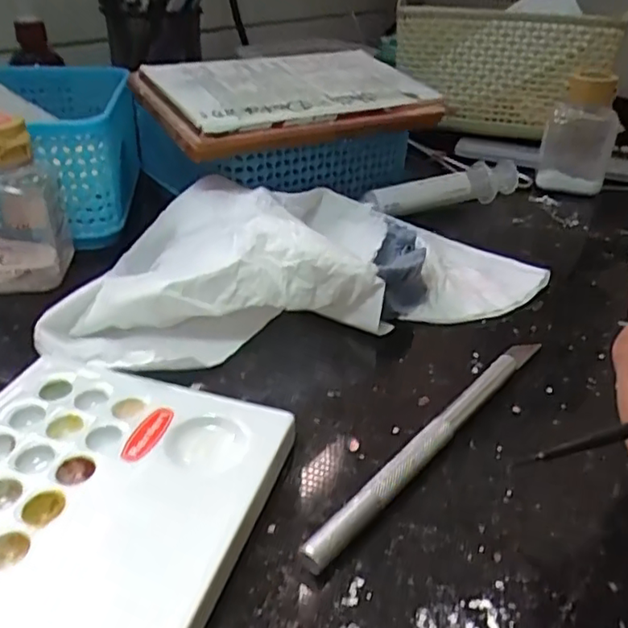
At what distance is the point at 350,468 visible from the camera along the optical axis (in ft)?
0.620

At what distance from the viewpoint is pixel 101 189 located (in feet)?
0.979

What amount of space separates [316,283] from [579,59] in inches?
12.34

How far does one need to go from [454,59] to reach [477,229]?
0.536 feet

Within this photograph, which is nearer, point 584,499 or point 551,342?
point 584,499

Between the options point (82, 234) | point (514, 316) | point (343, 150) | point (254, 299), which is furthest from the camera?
point (343, 150)

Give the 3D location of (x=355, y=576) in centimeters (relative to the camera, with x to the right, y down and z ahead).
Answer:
(1.1, 6.8, 15.7)

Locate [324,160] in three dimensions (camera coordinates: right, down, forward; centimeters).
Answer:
(0.6, -8.3, 33.0)

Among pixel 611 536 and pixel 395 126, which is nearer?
pixel 611 536

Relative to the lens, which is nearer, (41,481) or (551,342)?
(41,481)

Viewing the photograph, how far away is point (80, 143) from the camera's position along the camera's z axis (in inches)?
11.16

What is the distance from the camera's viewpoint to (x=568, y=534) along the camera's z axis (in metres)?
0.172

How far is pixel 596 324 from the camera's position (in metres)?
0.265

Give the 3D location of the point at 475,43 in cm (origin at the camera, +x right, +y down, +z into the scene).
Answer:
(11.7, -19.6, 44.1)

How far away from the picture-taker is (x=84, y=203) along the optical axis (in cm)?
29.7

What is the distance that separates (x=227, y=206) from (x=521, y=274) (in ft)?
0.467

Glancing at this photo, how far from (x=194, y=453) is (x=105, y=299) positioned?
3.28 inches

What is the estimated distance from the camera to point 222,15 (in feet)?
2.394

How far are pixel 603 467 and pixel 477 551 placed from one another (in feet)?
0.187

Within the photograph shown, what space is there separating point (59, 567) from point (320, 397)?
101mm

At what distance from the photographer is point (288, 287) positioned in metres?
0.236

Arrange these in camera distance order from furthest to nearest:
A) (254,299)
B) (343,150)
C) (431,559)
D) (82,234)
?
1. (343,150)
2. (82,234)
3. (254,299)
4. (431,559)

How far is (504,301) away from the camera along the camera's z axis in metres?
0.274
